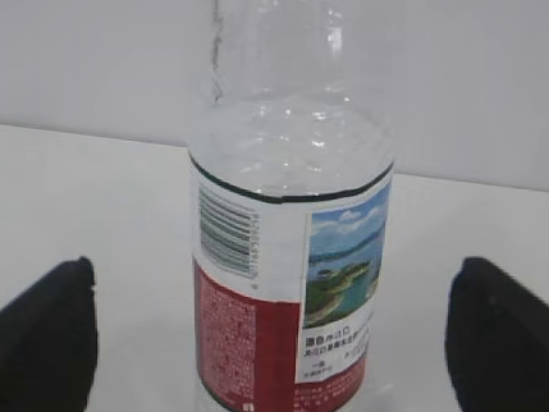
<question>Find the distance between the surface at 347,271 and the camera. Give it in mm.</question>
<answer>184 mm</answer>
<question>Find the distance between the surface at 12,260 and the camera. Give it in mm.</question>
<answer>327 mm</answer>
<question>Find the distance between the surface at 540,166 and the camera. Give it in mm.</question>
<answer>404 mm</answer>
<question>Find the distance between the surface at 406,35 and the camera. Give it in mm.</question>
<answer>376 mm</answer>
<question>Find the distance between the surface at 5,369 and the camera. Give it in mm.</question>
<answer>83 mm</answer>
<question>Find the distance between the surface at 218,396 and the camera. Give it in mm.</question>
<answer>220 mm</answer>
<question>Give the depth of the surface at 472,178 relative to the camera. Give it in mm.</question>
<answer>414 mm</answer>
